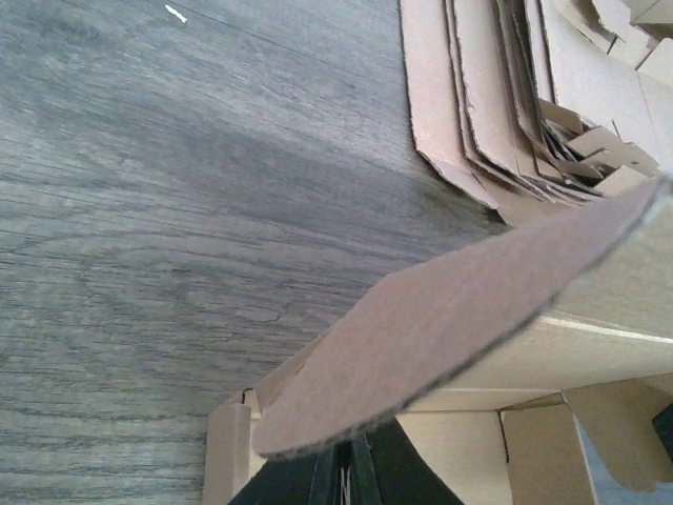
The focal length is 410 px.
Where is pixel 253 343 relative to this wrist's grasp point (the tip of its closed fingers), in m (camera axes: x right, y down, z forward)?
(-0.043, 0.008, 0.109)

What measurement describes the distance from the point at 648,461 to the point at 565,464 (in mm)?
48

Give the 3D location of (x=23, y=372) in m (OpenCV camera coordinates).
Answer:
(-0.123, 0.045, 0.157)

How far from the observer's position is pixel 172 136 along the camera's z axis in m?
0.222

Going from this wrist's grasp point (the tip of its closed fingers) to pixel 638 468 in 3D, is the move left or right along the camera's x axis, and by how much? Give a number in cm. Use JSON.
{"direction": "right", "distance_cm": 13.1}

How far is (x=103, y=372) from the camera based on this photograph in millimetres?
170

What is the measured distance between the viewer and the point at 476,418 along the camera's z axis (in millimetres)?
250

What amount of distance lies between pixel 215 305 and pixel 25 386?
7.9cm

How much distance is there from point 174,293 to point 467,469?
188 millimetres

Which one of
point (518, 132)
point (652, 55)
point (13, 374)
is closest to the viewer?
point (13, 374)

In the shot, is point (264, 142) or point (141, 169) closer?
point (141, 169)

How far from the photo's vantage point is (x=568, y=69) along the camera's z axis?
1.378 ft

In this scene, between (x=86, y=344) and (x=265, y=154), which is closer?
(x=86, y=344)

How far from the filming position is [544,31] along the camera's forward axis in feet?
1.354

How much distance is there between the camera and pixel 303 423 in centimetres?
6.3

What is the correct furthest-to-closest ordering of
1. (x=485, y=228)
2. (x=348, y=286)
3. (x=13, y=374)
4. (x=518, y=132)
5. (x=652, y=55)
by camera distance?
(x=652, y=55) > (x=518, y=132) > (x=485, y=228) > (x=348, y=286) > (x=13, y=374)

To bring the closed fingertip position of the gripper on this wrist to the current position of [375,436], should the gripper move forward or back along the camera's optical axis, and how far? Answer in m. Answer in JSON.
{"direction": "back", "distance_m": 0.029}

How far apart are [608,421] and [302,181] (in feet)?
0.667

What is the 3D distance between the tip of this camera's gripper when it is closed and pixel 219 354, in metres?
0.115

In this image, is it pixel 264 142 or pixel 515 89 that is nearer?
pixel 264 142

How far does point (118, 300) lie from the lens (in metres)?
0.182

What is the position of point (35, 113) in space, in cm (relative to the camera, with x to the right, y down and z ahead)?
(-14.5, -6.8, 19.3)

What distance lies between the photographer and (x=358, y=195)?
270mm

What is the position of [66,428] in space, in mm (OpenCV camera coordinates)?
(-106, 67, 158)

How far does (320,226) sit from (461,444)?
15.1 cm

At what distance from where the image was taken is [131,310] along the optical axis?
0.183 meters

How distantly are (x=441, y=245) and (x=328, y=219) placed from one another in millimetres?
88
